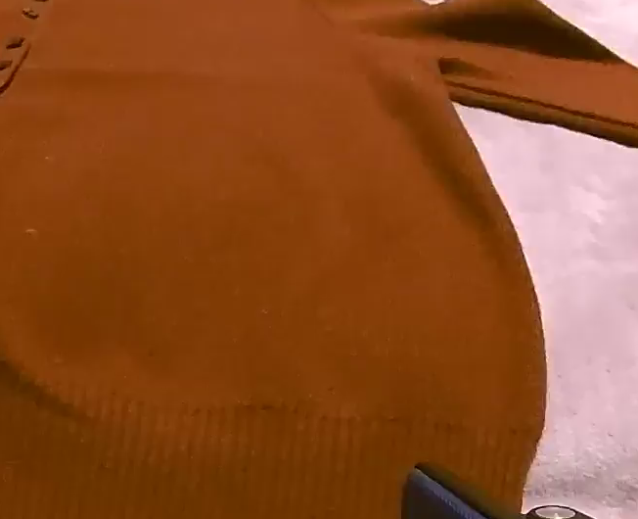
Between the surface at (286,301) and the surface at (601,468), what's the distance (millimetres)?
I'd say 128 millimetres.
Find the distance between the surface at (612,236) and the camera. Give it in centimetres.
Roughly 32.6 centimetres from the viewpoint.
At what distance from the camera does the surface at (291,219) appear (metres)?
It's about 0.297 metres away.
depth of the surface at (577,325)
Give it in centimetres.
Depth: 27.7 centimetres.
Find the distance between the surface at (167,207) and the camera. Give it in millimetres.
Somewhere near 293 millimetres.
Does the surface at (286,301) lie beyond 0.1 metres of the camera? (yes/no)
Yes.
